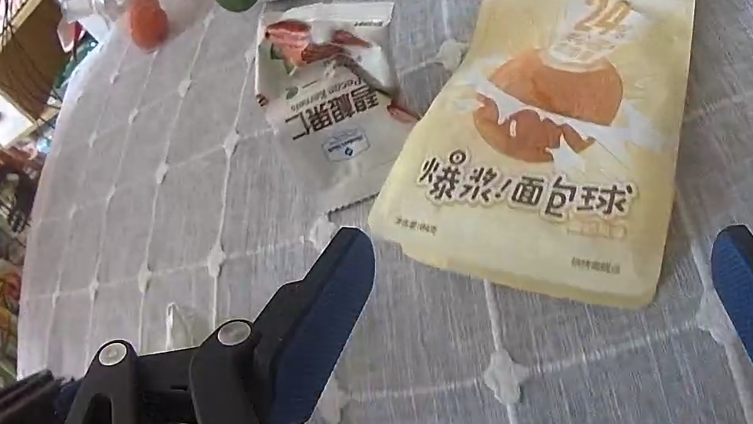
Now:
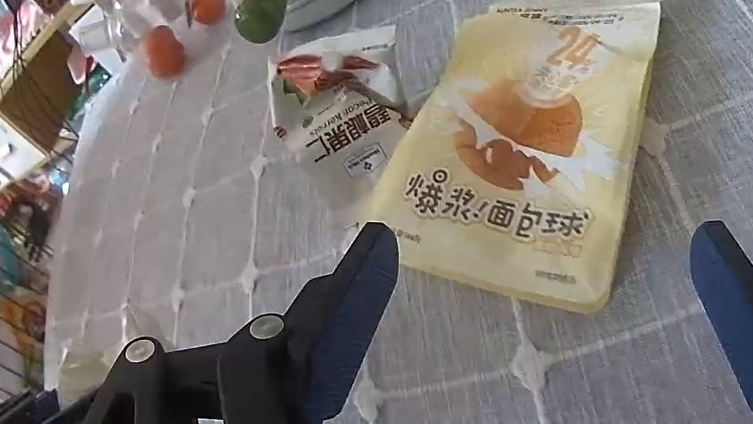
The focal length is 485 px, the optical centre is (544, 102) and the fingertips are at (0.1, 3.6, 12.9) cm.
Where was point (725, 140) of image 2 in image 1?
[731, 138]
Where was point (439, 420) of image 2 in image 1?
out of view
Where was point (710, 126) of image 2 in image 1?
[714, 122]
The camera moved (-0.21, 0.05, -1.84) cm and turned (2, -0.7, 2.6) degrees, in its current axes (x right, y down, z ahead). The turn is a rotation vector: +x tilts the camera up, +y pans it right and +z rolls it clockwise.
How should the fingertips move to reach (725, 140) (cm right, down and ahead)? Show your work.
Match in image 1: (731, 138)
Lens distortion: small
With the camera's turn undone = (731, 138) rotated by (-2, 0.7, -2.6) degrees = (740, 147)
Shift in x = 740 - 725 = 15 px
Pixels from centre = 740 - 544 = 196 px
Depth = (focal length * move right - pixels from centre * move ahead) / shift = (485 * (-0.21) - 196 * (-1.84)) / 15 = (-101.85 - (-360.64)) / 15 = 258.79 / 15 = 17.3 cm
Right of the camera: about 6.8 cm
Down from the camera: about 1.5 cm
From the fingertips = (right, down, depth) - fingertips = (6.8, 1.5, 17.3) - (0.1, 3.6, 12.9) = (6.7, -2.1, 4.4) cm
If I closed now, would that point be between the fingertips? no
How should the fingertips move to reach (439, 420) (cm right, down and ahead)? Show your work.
Match in image 1: out of view, so can't triangulate
Depth: about 14.8 cm
Right of the camera: about -3.9 cm
Down from the camera: about 11.7 cm
From the fingertips = (right, down, depth) - fingertips = (-3.9, 11.7, 14.8) - (0.1, 3.6, 12.9) = (-4.0, 8.1, 1.9) cm
If I closed now, would that point be between the fingertips? no
